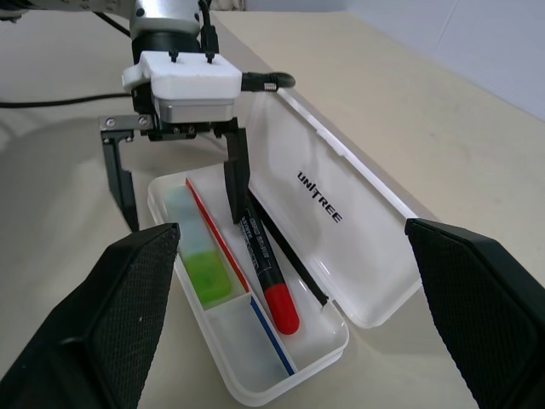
the red marker at x=270, y=278 to the surface at x=450, y=303 dist ... 172 mm
farther item, the red marker at x=270, y=278 vs the surface at x=450, y=303 ... The red marker at x=270, y=278
the surface at x=474, y=149 camera range ... 447 mm
deeper of the surface at x=318, y=212 and the surface at x=127, y=127 ... The surface at x=318, y=212
the surface at x=476, y=281 distance from viewpoint ... 69 mm
true distance the surface at x=194, y=285 to the surface at x=127, y=127 ... 114 mm
straight-line distance the surface at x=474, y=149 to the surface at x=139, y=75 ... 435 mm
